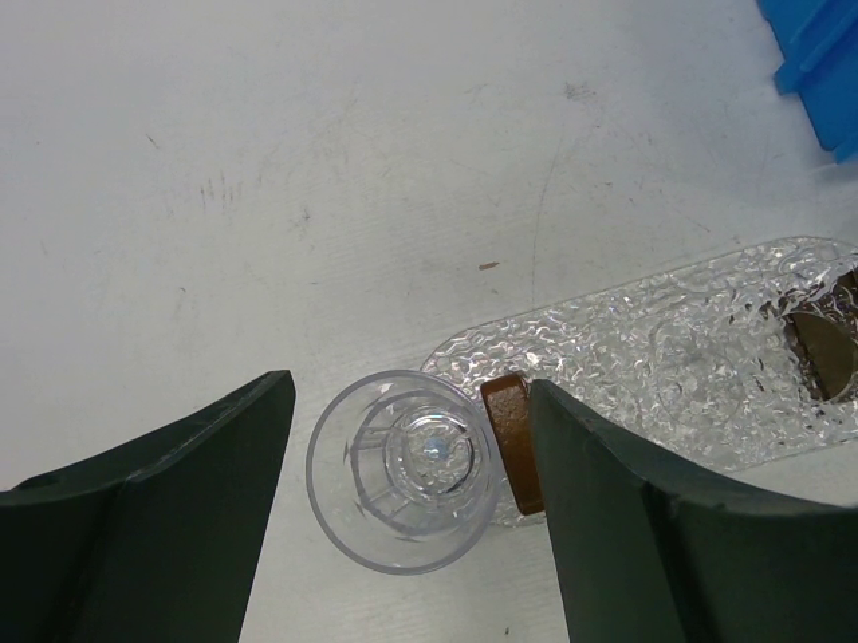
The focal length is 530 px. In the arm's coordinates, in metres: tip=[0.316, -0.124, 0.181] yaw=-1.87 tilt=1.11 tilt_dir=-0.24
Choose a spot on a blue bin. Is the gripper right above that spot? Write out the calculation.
Blue bin: pixel (814, 30)
Spot straight below the gripper: (440, 409)
Offset right in the picture ≈ 0.200 m
Offset up in the picture ≈ 0.208 m
Picture right, in the arm's axes = (cos(yaw), sin(yaw)) = (cos(-1.87), sin(-1.87)) = (-0.295, -0.956)
Picture up, in the arm's axes = (-sin(yaw), cos(yaw)) = (0.956, -0.295)
Move = offset right × picture right + offset up × picture up = 0.200 × (-0.295, -0.956) + 0.208 × (0.956, -0.295) = (0.140, -0.253) m
Target = tip + move = (0.316, -0.124) + (0.140, -0.253) = (0.456, -0.377) m
Length of the move = √(0.140² + (-0.253)²) = 0.289 m
Lined up (within 0.02 m)? 0.289 ≥ 0.02, so no
